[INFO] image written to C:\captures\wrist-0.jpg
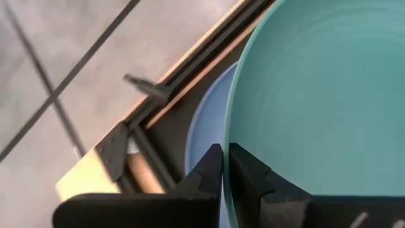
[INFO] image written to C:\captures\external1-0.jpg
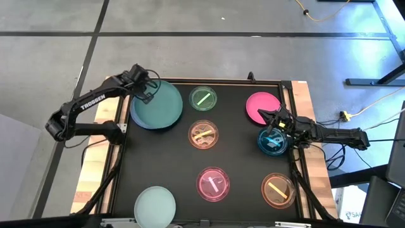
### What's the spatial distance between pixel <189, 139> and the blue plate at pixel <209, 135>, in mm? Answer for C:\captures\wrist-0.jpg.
About 27 millimeters, straight-line.

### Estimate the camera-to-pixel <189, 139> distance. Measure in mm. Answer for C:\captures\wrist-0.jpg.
Maybe 265 millimeters.

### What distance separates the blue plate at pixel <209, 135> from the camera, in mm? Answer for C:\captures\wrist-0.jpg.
Estimated at 255 millimeters.

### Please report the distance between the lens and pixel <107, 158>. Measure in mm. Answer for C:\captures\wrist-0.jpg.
The camera is 310 millimeters from pixel <107, 158>.

